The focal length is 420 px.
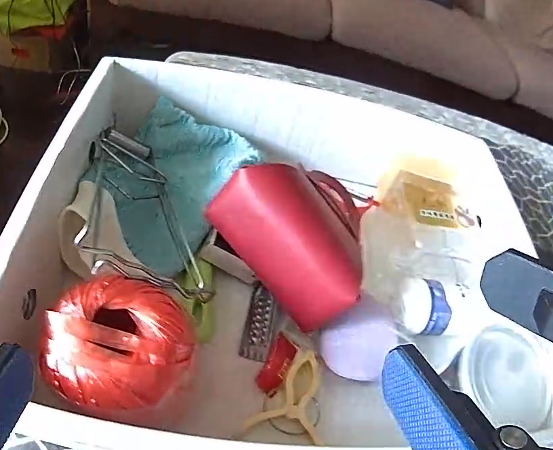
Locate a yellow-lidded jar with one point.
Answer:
(419, 204)

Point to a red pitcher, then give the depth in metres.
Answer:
[285,251], 0.281 metres

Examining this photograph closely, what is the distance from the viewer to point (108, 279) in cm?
22.7

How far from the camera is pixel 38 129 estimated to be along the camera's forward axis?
100.2 cm

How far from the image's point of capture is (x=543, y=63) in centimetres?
123.3

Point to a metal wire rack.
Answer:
(141, 209)

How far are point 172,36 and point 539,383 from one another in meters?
1.121

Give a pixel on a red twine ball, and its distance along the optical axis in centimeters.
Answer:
(114,341), 20.1 centimeters

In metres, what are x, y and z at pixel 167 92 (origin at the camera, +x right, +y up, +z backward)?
(-0.101, 0.126, -0.373)

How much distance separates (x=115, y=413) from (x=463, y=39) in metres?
1.306

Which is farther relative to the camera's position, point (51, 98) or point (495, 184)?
point (51, 98)

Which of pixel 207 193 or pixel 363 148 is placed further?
pixel 363 148

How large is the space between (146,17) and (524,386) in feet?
3.745

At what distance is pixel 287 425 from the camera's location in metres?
0.273

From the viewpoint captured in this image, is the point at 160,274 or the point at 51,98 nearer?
the point at 160,274

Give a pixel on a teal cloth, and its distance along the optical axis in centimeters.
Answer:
[196, 157], 38.1 centimeters

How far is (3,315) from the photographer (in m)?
0.196

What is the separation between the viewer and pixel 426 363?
0.332ft

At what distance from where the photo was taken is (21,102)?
1059 mm

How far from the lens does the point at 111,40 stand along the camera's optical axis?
1054mm

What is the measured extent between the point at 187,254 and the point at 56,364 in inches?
6.07

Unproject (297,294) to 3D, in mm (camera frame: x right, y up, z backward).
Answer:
(15, -48, -288)
